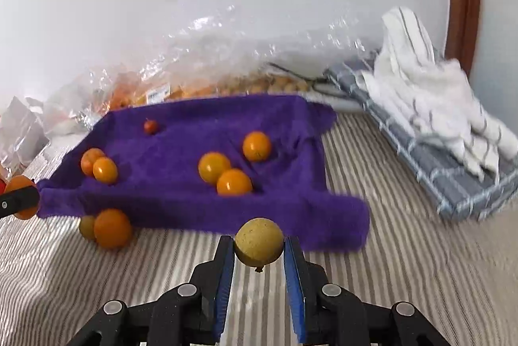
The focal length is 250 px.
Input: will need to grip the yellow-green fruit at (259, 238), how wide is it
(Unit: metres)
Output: 0.024 metres
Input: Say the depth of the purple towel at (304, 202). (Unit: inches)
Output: 7.2 inches
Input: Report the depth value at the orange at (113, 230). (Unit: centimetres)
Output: 19.2 centimetres
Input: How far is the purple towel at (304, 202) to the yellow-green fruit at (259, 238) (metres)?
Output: 0.079 metres
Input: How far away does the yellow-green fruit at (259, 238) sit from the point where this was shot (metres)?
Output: 0.111 metres
